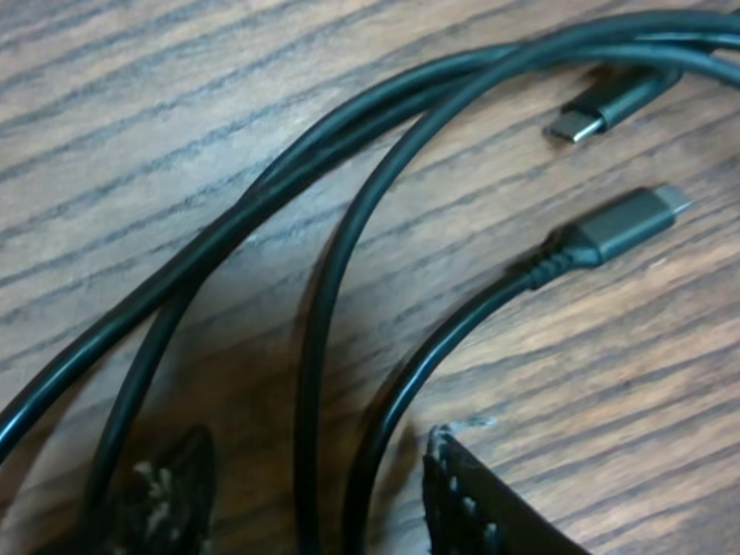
Is the spot at (561,458) more distant from the camera than 3 in? Reply YES or NO.
Answer:
YES
Is the spot at (137,423) more distant from the camera than 3 in? Reply YES or NO.
Answer:
YES
Is the spot at (504,460) more distant from the camera than 9 in? Reply YES or NO.
Answer:
NO
Is the spot at (373,43) more distant from the camera than 9 in? Reply YES or NO.
Answer:
NO
Is the spot at (521,227) more distant from the camera than 2 in? Reply YES or NO.
Answer:
YES
Is the spot at (498,221) more distant from the camera than 10 in? Reply YES or NO.
Answer:
NO
Determine whether the spot at (404,376) is positioned at a distance of less than 10 in from the camera. Reply YES or NO.
Answer:
YES
